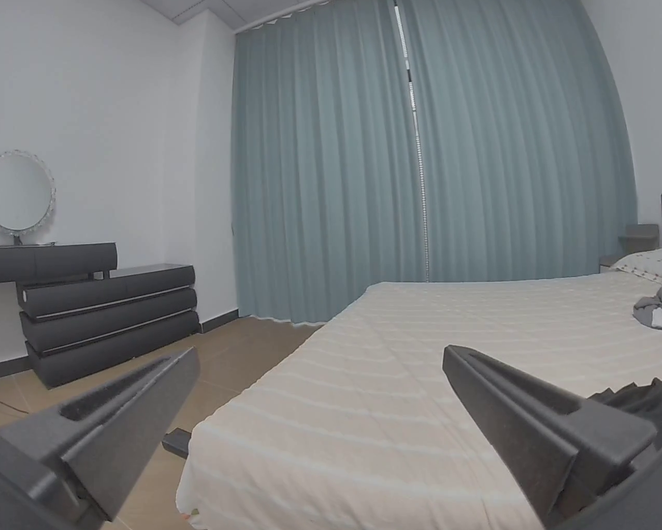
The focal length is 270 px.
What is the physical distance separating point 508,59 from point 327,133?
1.44m

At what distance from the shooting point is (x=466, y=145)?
1543mm

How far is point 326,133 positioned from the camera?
181.0 cm

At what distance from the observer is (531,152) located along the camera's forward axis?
141.6 cm

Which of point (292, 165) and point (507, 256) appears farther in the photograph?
point (292, 165)

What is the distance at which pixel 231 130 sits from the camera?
2040 mm

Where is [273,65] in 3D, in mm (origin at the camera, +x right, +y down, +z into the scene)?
(-488, -1683, 1862)

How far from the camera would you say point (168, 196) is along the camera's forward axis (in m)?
1.80

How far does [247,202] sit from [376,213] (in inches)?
41.49

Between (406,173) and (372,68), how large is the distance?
0.83 meters

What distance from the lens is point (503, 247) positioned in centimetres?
159.0

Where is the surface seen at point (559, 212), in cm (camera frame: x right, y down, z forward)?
(150.0, -28.5, 142.3)

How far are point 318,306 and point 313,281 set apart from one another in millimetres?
203

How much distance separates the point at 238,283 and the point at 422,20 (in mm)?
2584

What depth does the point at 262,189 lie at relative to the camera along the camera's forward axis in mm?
2047

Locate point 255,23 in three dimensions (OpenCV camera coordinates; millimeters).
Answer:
(-697, -2211, 1804)

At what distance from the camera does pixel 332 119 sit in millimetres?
1779

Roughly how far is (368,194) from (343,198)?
0.594 feet

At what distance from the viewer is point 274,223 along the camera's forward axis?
6.769 feet

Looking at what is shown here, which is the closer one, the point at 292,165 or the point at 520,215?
the point at 520,215

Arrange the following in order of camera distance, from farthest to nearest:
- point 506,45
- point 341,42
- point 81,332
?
1. point 341,42
2. point 506,45
3. point 81,332

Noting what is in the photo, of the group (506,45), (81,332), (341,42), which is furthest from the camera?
(341,42)

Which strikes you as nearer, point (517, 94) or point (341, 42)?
point (517, 94)
